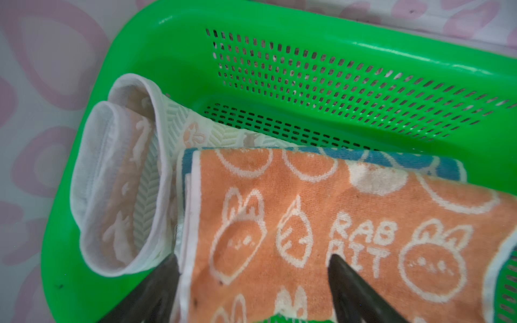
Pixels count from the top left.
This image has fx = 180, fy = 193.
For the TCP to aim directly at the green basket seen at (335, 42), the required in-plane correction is 6.4 centimeters to the right and 10.1 centimeters up.
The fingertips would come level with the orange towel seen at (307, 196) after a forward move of 6.9 centimeters.
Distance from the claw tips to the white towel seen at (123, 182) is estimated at 11.3 centimeters.
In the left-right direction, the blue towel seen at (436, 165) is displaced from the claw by 16.9 centimeters to the right.
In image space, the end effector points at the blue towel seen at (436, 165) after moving up.
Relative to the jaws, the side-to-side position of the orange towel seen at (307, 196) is 5.2 centimeters to the right.
